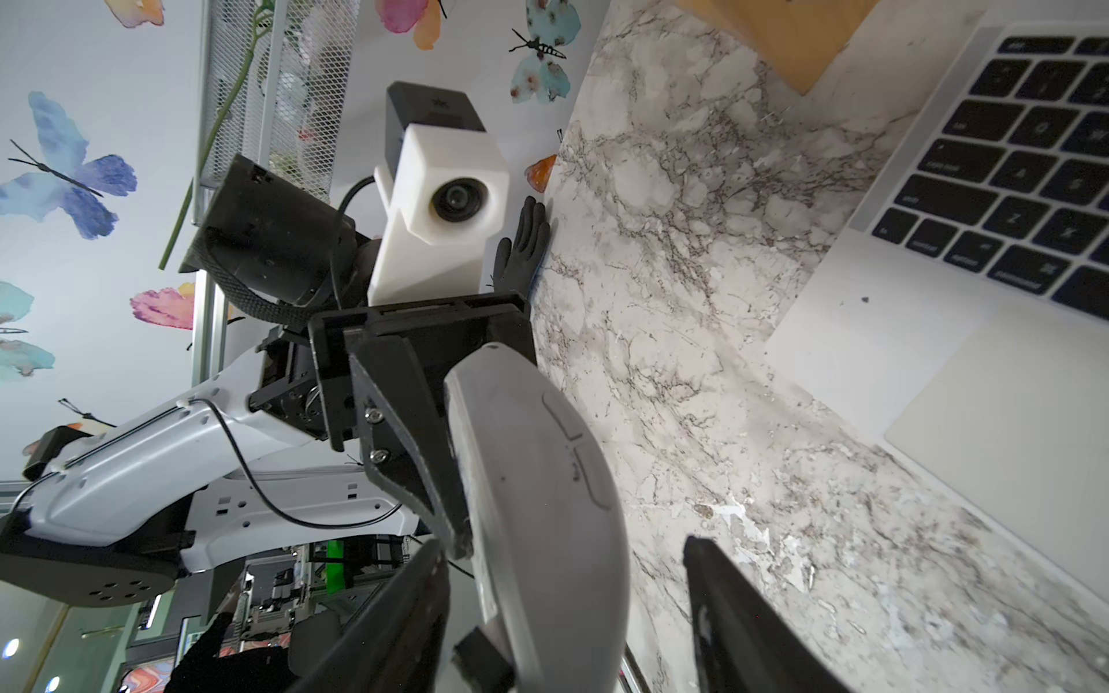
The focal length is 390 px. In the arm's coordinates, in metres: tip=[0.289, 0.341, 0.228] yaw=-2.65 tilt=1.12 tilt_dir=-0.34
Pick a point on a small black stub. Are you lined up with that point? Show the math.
Small black stub: pixel (480, 660)
Spot straight below the gripper: (578, 569)
Offset right in the picture ≈ -0.005 m
Offset up in the picture ≈ -0.014 m
Picture right, in the arm's axes = (cos(yaw), sin(yaw)) = (cos(-2.65), sin(-2.65)) = (-0.882, -0.472)
Picture up, in the arm's axes = (-sin(yaw), cos(yaw)) = (0.472, -0.882)
Move = offset right × picture right + offset up × picture up = -0.005 × (-0.882, -0.472) + (-0.014) × (0.472, -0.882) = (-0.002, 0.015) m
New position = tip + move = (0.289, 0.341) + (-0.002, 0.015) = (0.287, 0.356) m
Distance to move = √((-0.002)² + 0.015²) = 0.015 m
Lined up (within 0.02 m)? 0.015 < 0.02, so yes
